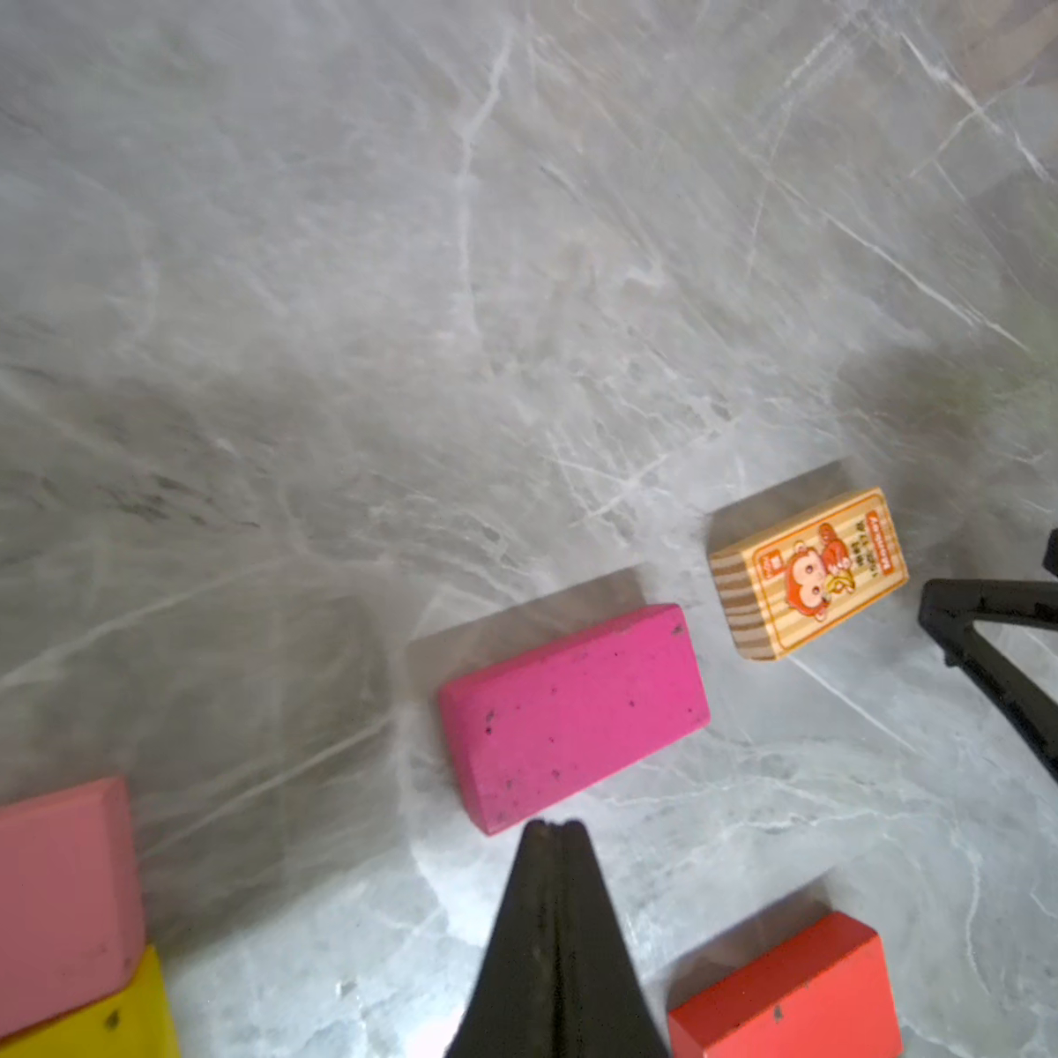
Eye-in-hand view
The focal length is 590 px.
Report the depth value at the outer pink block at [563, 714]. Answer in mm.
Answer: 129 millimeters
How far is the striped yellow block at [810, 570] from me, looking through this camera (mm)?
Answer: 165 millimeters
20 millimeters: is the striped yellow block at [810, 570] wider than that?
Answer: yes
